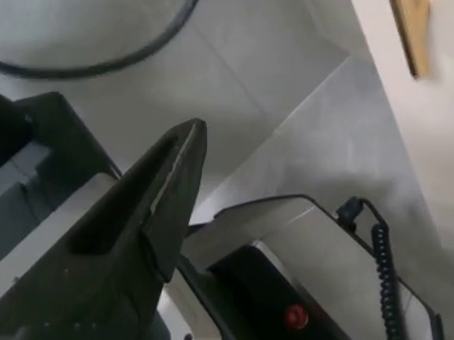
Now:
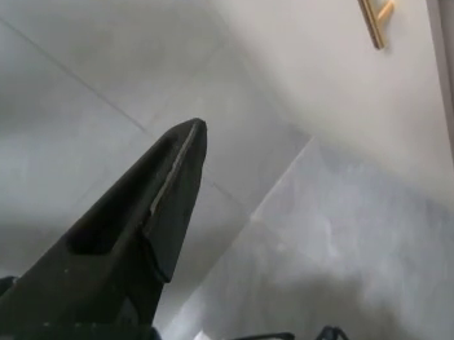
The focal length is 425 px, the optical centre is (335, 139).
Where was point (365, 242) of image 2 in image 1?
[386, 162]
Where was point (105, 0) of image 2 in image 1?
out of view
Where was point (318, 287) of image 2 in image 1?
[333, 200]
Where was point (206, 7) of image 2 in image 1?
out of view
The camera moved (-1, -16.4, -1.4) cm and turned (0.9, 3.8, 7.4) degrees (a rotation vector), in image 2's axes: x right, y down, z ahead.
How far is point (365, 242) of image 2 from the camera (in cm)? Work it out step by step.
Match in image 1: (386, 162)
Lens distortion: small
Corrected for the turn = (386, 162) rotated by (-0.9, -3.8, -7.4) degrees = (361, 164)
Parallax in y = 164 − 242 = -78 px
Pixels from centre = 164 − 139 = 25 px
Depth = (focal length × move down − pixels from centre × move ahead) / parallax = (425 × (-16.4) − 25 × (-1.4)) / (-78) = (-6970 − (-35)) / (-78) = -6935 / (-78) = 88.9 cm
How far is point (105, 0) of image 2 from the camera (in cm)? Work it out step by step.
Match in image 1: out of view, so can't triangulate
Estimated depth ≈ 60.6 cm
